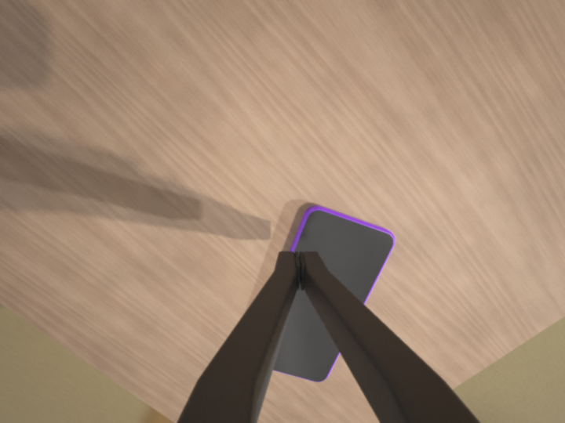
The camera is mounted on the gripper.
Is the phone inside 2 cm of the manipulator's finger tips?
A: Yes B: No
B
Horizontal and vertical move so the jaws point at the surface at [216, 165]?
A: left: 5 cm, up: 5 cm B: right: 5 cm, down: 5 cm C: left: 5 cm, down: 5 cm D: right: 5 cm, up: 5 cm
A
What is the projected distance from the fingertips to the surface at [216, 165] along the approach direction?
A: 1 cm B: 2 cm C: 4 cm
C
